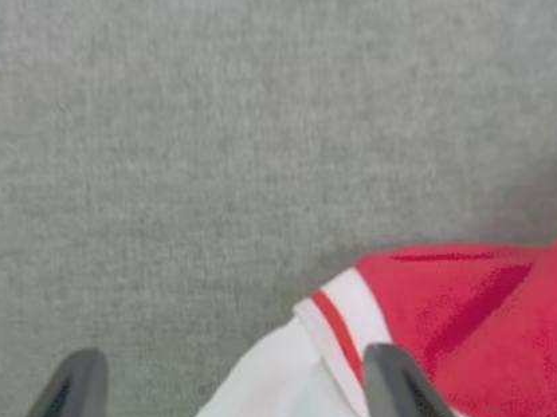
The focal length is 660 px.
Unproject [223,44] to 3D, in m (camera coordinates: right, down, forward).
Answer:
(-0.016, -0.047, 0.194)

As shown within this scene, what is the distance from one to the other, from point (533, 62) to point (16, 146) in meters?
0.145

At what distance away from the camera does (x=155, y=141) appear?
7.27 inches

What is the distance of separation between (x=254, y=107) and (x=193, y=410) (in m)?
0.084

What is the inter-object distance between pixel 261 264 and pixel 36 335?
0.062m

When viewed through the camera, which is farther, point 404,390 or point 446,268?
point 446,268

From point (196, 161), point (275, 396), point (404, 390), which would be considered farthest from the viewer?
point (196, 161)

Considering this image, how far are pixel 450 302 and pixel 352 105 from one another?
6.5 cm

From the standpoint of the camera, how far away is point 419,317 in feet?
0.478

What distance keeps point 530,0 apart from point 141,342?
14.3 centimetres

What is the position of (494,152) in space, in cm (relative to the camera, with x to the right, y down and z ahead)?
(5.7, -1.5, 17.9)

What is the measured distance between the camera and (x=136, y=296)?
17.0 cm

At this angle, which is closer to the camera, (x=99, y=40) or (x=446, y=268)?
(x=446, y=268)

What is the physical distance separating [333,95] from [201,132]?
3.8 cm

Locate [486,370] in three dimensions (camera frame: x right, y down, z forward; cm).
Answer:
(4.2, 3.3, 13.3)

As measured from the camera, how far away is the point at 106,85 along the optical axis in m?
0.192

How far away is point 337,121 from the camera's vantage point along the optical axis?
184 mm

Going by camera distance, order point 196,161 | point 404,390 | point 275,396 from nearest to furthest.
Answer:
point 404,390 < point 275,396 < point 196,161

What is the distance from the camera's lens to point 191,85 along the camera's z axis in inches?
7.48

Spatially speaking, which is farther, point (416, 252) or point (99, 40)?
point (99, 40)

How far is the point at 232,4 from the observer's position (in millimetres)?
198

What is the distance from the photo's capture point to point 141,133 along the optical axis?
7.30 inches

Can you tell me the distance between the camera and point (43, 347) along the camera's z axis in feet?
0.547
